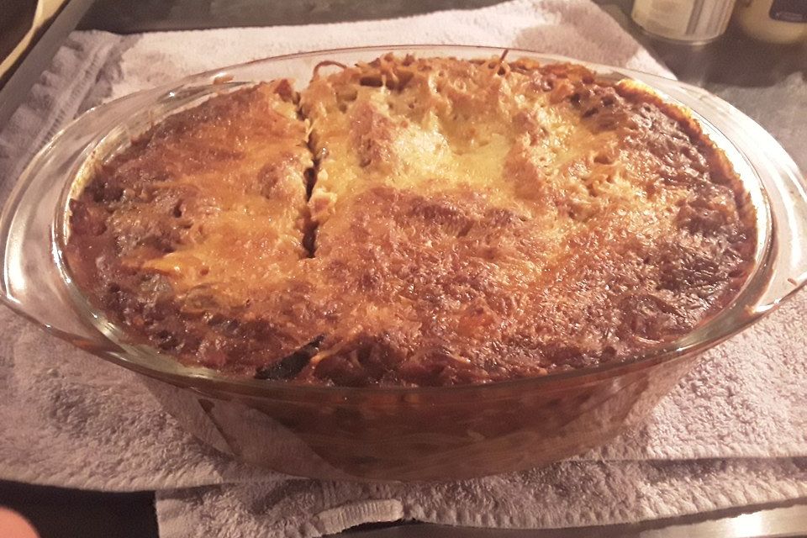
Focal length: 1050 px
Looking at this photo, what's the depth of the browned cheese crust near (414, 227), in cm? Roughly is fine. Close to 39 cm.
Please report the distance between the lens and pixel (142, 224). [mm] It's 394 mm away.
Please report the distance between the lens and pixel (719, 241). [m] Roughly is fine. The depth is 0.39 m.
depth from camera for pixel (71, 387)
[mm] 406 mm or so.
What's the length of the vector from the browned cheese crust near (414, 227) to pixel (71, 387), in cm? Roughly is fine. About 15 cm.
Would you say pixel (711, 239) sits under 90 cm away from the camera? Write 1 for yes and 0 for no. 1
